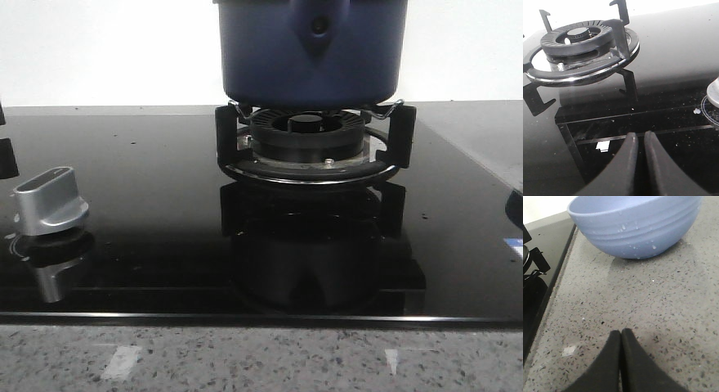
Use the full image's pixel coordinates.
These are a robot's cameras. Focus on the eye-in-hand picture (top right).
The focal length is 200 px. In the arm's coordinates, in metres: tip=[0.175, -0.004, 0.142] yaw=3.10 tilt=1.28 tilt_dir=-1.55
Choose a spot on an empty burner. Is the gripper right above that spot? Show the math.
Empty burner: pixel (577, 45)
Spot straight below the gripper: (648, 180)
Error right in the image ~ -0.091 m
Error up in the image ~ 0.188 m
Image right, in the arm's axes = (cos(yaw), sin(yaw)) = (cos(3.10), sin(3.10)) = (-0.999, 0.042)
Image up, in the arm's axes = (-sin(yaw), cos(yaw)) = (-0.042, -0.999)
Move = error right * image right + error up * image up = -0.091 * (-0.999, 0.042) + 0.188 * (-0.042, -0.999) = (0.083, -0.192) m
Goal = tip + move = (0.175, -0.004) + (0.083, -0.192) = (0.258, -0.196) m
Length of the move = sqrt(0.083**2 + (-0.192)**2) = 0.209 m
Lined up (within 0.02 m)? 0.209 >= 0.02, so no
